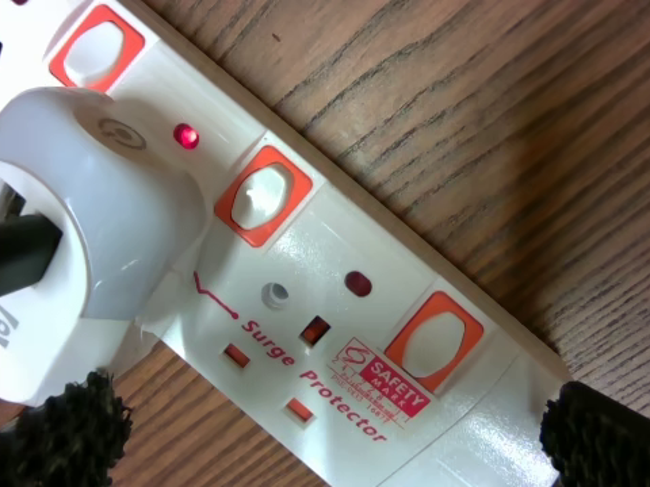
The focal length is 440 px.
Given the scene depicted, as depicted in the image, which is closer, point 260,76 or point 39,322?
point 39,322

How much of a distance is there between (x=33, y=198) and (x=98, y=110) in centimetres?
2.2

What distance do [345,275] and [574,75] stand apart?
0.240ft

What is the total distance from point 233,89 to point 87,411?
3.16 inches

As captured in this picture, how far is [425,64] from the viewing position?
0.111 meters

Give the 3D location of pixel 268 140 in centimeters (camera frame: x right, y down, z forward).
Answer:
(-1.3, -2.5, 10.7)

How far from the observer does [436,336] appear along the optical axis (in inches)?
4.10

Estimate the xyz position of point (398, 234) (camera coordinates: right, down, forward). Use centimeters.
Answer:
(1.8, -0.2, 10.9)

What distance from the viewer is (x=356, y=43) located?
115 millimetres

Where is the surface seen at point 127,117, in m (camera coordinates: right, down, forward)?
(-0.042, -0.027, 0.095)

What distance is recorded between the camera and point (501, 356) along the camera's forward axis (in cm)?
10.3

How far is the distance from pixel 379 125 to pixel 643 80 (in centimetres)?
6.3

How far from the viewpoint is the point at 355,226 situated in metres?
0.106

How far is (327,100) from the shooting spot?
4.75 inches

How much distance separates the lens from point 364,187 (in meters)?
0.124

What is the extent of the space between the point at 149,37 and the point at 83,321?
0.070 meters

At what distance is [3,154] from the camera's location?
0.264 ft

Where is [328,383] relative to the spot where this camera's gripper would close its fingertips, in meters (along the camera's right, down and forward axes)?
(-0.003, 0.001, 0.017)

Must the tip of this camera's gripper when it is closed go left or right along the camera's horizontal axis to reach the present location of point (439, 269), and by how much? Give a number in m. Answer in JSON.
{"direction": "right", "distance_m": 0.024}

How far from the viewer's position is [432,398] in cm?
10.6

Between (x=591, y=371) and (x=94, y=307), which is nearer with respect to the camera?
(x=94, y=307)

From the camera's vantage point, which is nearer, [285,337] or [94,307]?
[94,307]

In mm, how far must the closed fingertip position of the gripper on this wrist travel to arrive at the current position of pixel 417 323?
26

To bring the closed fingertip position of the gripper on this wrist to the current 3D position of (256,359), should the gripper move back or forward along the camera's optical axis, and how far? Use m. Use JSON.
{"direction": "forward", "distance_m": 0.021}

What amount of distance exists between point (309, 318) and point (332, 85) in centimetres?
6.2
